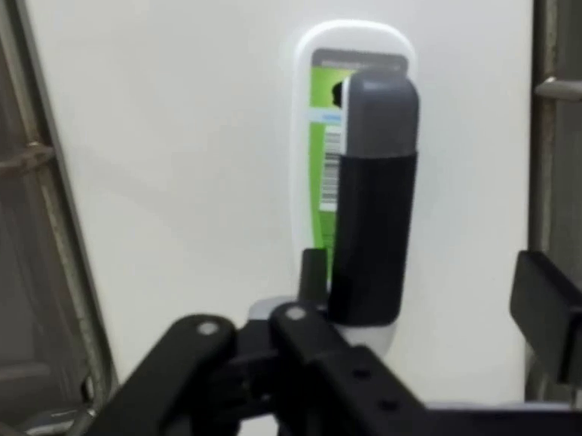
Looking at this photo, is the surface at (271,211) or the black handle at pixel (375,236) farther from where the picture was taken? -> The surface at (271,211)
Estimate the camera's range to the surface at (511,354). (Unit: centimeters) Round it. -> 23 centimeters
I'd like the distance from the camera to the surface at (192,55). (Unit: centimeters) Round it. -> 18 centimeters
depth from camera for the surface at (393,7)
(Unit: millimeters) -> 184 millimeters
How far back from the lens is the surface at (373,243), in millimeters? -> 145 millimeters
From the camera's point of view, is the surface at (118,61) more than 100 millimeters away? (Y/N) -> Y
